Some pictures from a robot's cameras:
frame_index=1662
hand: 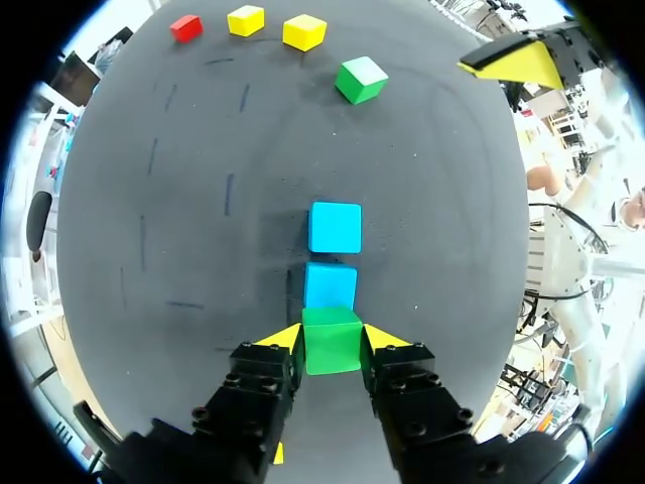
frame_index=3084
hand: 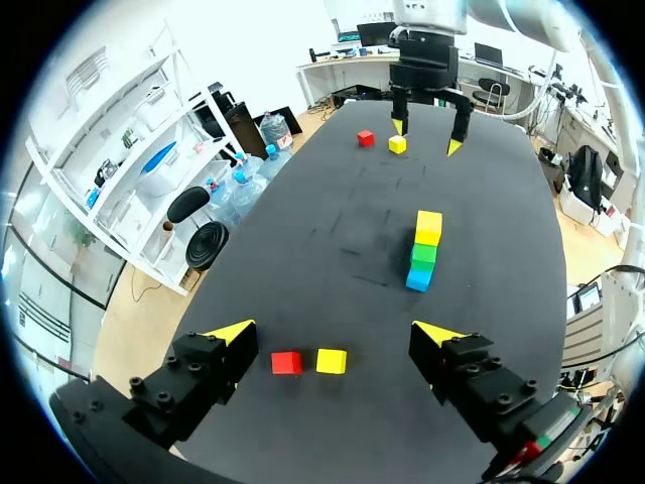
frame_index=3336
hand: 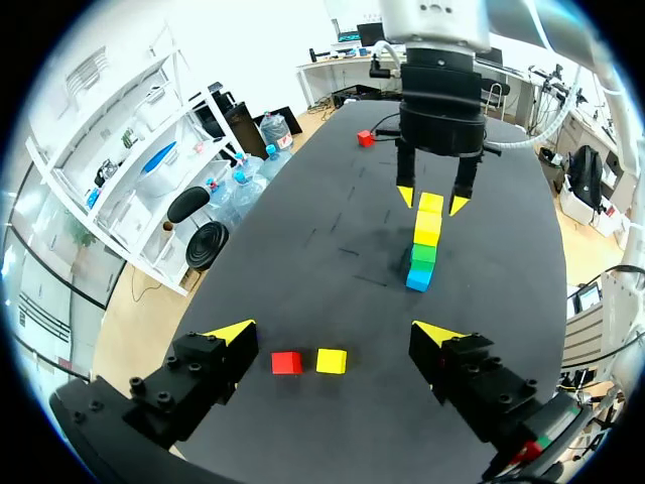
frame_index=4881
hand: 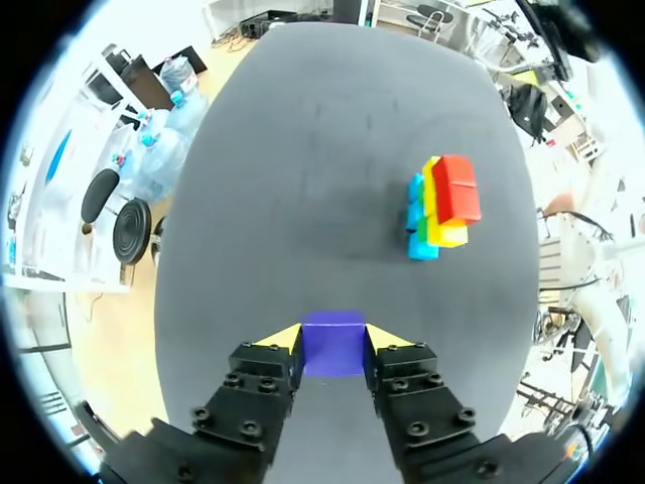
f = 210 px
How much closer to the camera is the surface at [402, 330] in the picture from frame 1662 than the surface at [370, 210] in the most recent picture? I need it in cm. 10.0 cm
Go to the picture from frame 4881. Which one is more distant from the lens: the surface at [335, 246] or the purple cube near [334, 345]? the surface at [335, 246]
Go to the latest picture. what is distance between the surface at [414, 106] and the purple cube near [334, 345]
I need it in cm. roughly 40.0 cm
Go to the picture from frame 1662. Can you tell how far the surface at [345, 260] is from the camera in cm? roughly 16.0 cm
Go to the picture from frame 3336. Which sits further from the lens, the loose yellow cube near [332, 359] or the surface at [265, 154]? the surface at [265, 154]
